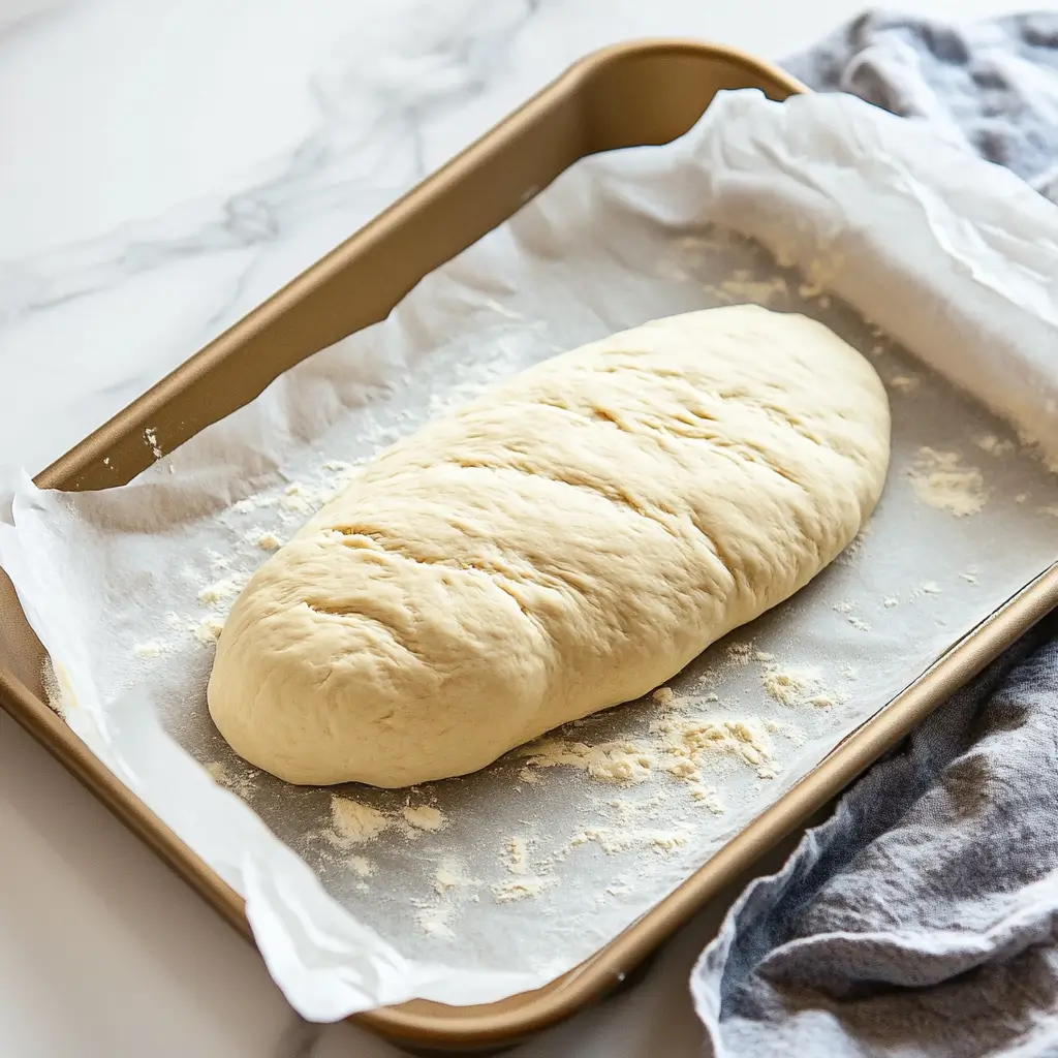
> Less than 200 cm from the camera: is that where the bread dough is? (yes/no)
Yes.
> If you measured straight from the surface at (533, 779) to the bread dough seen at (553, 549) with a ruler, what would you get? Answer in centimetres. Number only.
7.7
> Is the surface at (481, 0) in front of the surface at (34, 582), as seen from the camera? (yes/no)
No.
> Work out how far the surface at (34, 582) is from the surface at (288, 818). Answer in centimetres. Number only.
12.0
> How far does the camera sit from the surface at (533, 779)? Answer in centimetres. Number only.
72.3
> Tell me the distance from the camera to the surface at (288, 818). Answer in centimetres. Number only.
71.2
